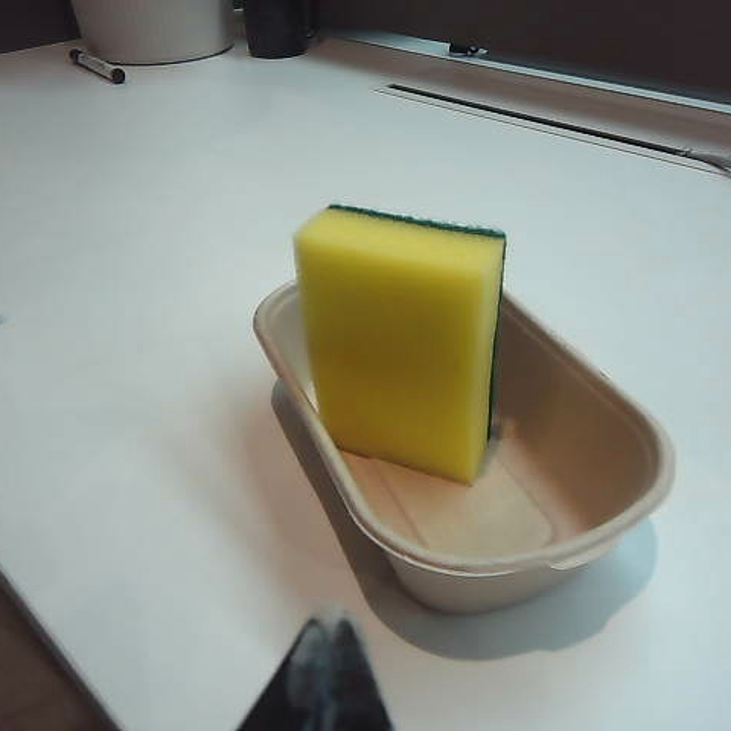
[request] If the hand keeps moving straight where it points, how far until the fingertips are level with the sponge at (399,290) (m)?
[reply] 0.153 m along the approach axis.
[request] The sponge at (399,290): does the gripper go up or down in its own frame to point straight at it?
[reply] You'd move down.
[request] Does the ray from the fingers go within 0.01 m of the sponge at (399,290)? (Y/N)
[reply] N
